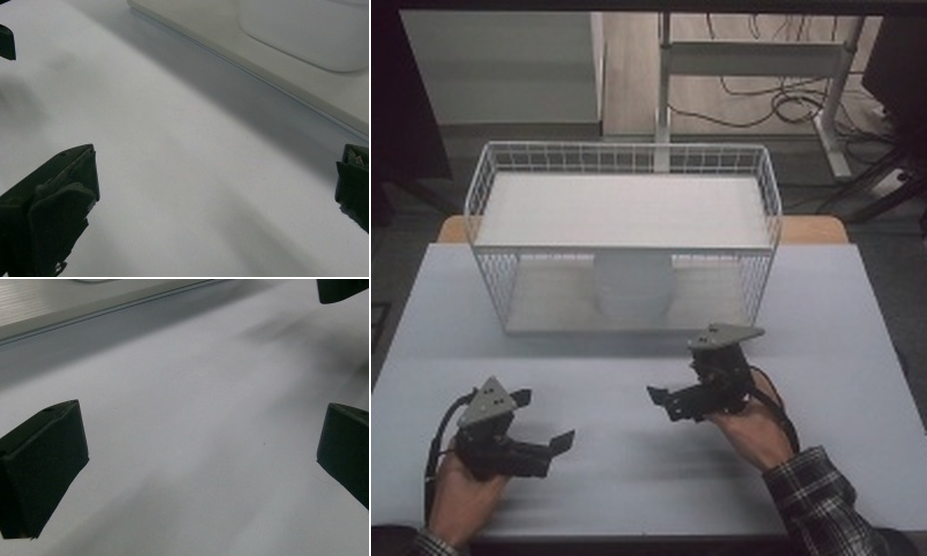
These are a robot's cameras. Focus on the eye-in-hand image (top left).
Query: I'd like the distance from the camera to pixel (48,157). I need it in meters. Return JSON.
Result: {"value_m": 0.199}
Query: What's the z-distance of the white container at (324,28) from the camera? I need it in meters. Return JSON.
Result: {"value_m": 0.159}
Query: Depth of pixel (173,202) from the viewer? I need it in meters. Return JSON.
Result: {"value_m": 0.163}
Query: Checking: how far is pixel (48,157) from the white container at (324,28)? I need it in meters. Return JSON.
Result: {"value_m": 0.219}
